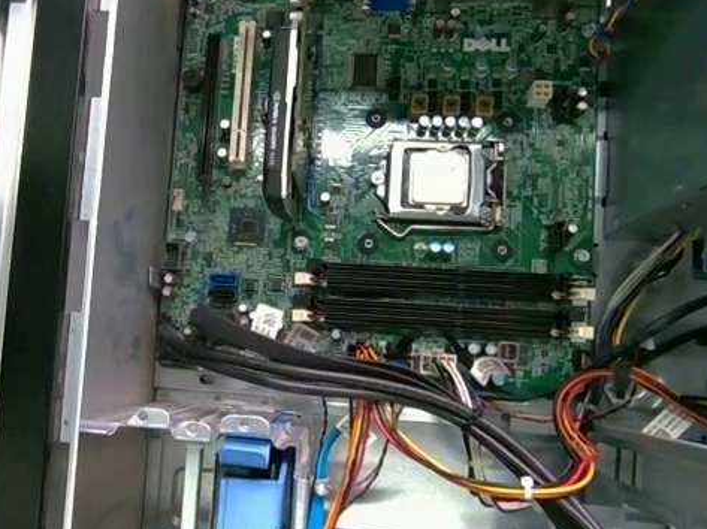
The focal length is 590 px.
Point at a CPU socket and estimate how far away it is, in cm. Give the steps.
Location: (434, 184)
Edge pixels: (375, 187), (502, 187)
Size in the image = 502 - 375 = 127 px
True size: about 7.2 cm
Depth = focal length * true size / size in the image = 590 * 7.2 / 127 = 33.4 cm
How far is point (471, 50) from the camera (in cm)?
34.6
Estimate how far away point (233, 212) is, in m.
0.353
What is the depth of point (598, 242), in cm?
33.9
